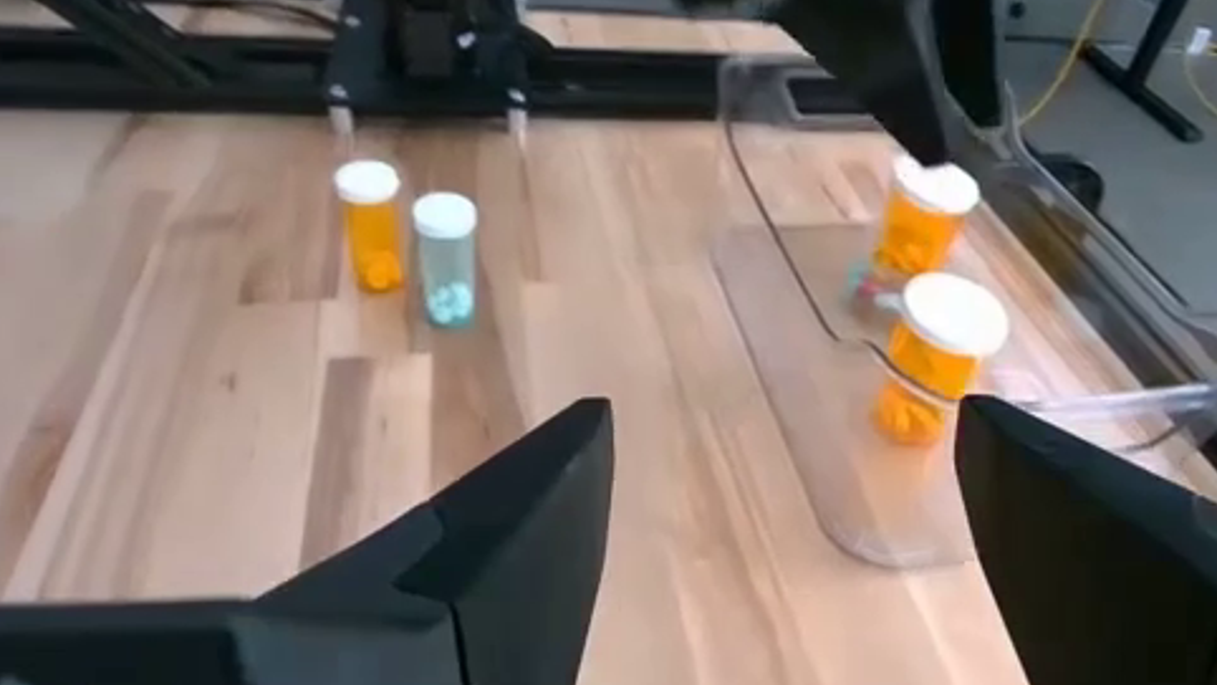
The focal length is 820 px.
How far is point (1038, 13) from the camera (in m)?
3.390
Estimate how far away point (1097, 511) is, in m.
0.074
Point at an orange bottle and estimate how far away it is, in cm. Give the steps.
Position in the image: (374, 226)
Edges: (366, 160), (370, 291)
Size in pixels = √((370 − 366)² + (291 − 160)²) = 131 px
Actual size ≈ 6.4 cm
Distance = focal length × actual size / size in pixels = 820 × 6.4 / 131 = 40.1 cm
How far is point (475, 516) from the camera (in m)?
0.071
